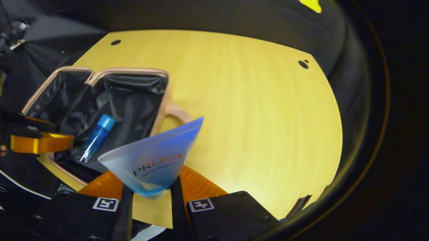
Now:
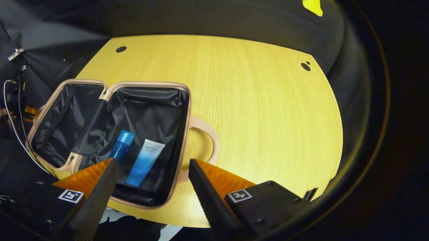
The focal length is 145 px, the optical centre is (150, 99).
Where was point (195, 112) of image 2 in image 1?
[177, 102]
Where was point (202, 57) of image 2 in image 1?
[193, 51]
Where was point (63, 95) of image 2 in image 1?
[56, 81]
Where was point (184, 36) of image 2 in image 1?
[178, 31]
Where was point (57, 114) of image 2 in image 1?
[47, 98]
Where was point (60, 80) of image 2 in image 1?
[55, 69]
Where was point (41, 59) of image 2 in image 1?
[40, 50]
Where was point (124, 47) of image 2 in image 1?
[119, 41]
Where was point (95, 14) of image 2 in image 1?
[93, 8]
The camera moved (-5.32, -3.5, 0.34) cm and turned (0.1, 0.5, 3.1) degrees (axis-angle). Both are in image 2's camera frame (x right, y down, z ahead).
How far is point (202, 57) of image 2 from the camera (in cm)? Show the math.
Same point in image 1: (193, 51)
Lens distortion: too large to triangulate
Depth by eye ≈ 50.7 cm
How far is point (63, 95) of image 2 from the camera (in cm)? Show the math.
Same point in image 1: (56, 81)
Lens distortion: too large to triangulate
Depth by eye ≈ 43.4 cm
